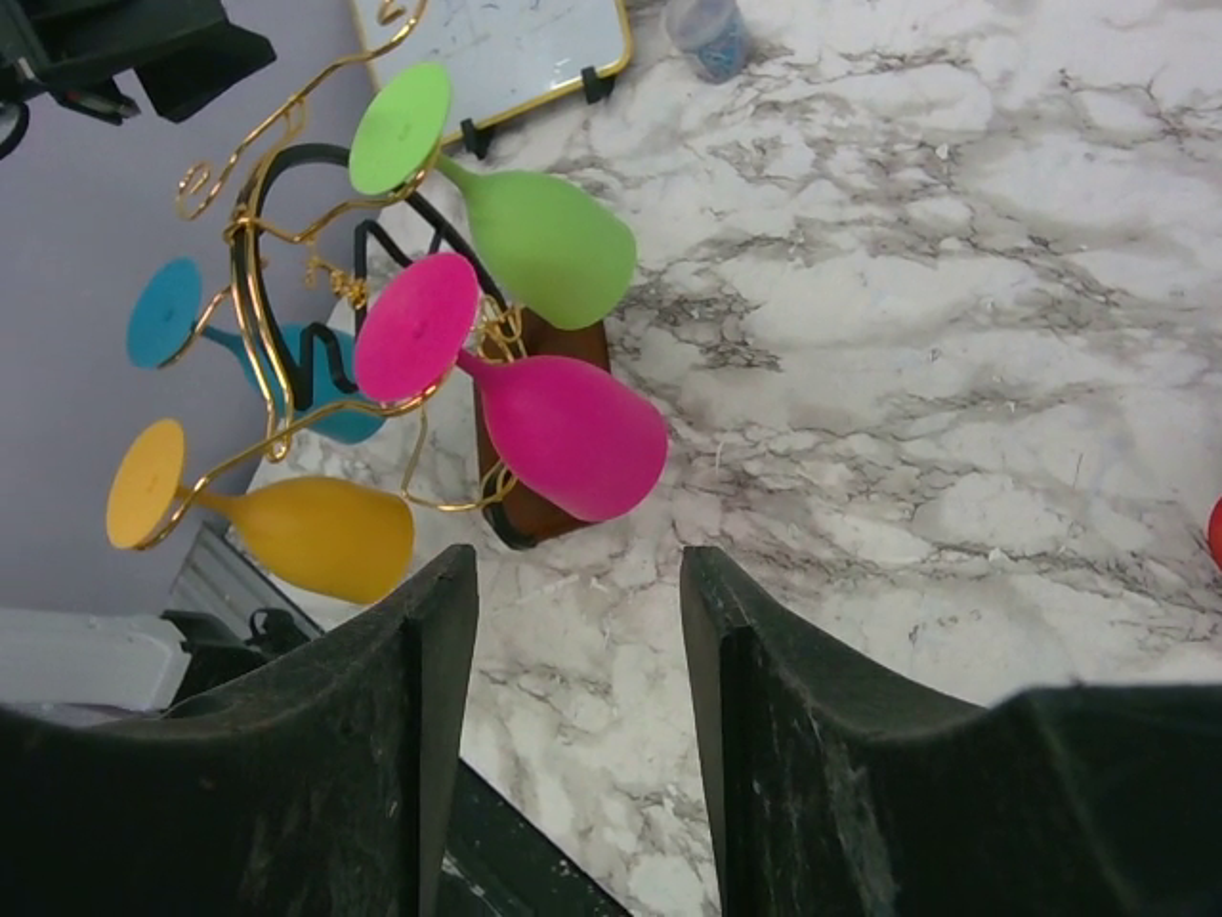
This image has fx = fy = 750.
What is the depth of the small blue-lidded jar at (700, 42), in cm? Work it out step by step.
Real size ≈ 6.3 cm
Edge pixels: (673, 42), (749, 42)
Size in pixels = 749 − 673 = 76 px
Depth = focal length × real size ÷ size in pixels = 750 × 6.3 ÷ 76 = 62.2 cm
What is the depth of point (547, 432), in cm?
38.9
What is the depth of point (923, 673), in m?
0.44
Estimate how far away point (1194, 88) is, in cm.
44.3
